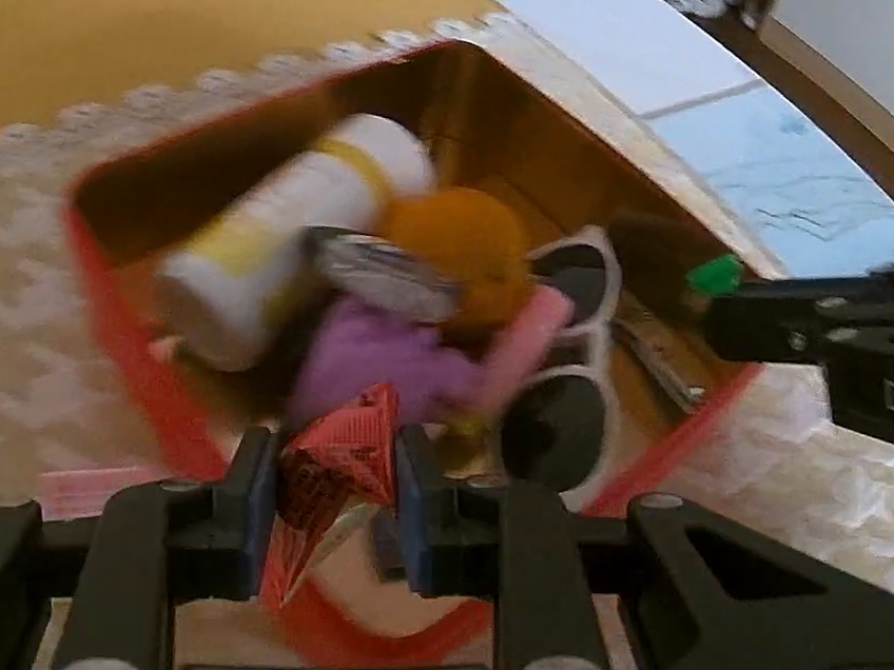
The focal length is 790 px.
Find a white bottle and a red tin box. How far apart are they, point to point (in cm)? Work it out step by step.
White bottle: at (276, 230), depth ≈ 25.3 cm
Red tin box: at (118, 336), depth ≈ 23.2 cm
Offset in the image plane ≈ 5.7 cm
Depth offset = 25.3 − 23.2 = 2.1 cm
Distance = √(offset in the image plane² + depth offset²) = √(5.7² + 2.1²) = 6.1 cm
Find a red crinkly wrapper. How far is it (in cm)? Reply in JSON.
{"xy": [341, 452], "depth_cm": 14.4}
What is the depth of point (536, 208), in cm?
32.8
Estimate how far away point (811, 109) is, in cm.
171.6
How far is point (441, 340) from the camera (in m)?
0.26
